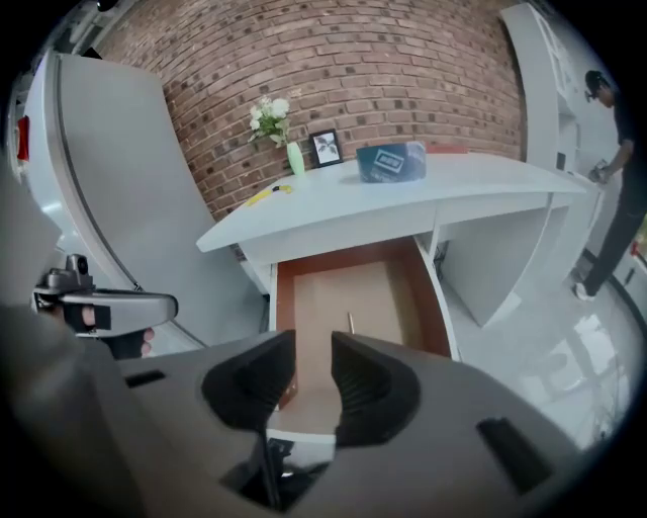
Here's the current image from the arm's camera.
Distance of the blue box from camera < 10 centimetres?

No.

What's the camera's distance to pixel (216, 328), in centimeters? Round it. Leave out the unit.

56

